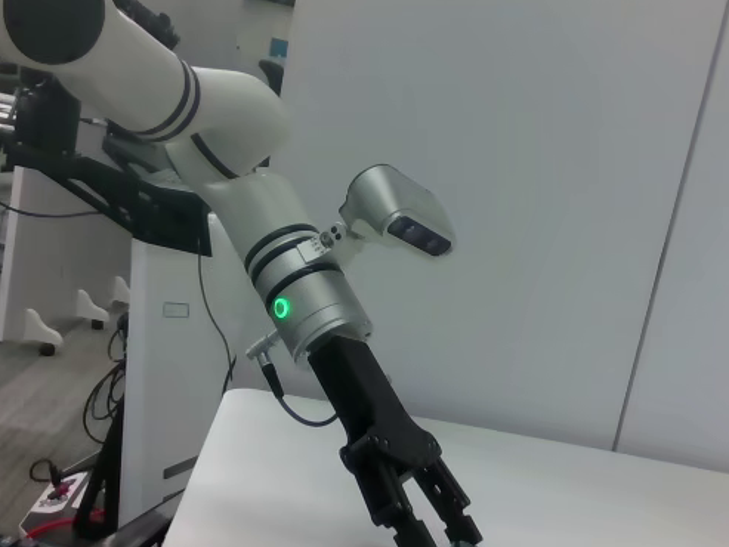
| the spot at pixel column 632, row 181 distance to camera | 82.9 cm |
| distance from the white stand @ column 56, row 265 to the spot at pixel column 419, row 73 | 258.7 cm |
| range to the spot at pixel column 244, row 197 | 61.0 cm |
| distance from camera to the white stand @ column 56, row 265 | 315.1 cm |
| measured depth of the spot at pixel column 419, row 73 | 81.5 cm |
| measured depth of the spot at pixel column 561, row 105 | 81.7 cm |
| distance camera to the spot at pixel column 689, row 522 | 73.7 cm |
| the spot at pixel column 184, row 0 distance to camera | 280.9 cm |
